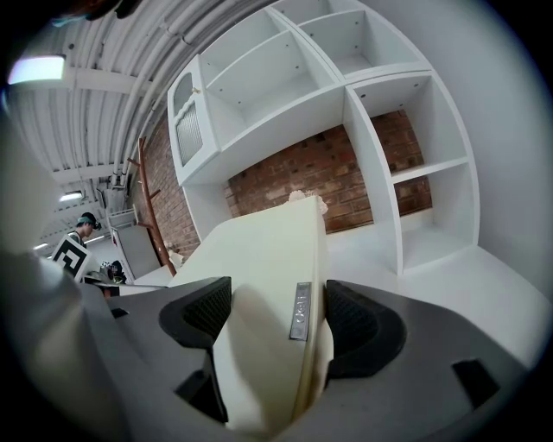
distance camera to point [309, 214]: 127 millimetres
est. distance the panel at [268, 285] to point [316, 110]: 439 millimetres
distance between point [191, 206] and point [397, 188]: 912 millimetres
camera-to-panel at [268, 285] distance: 91 millimetres
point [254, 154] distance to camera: 502 millimetres
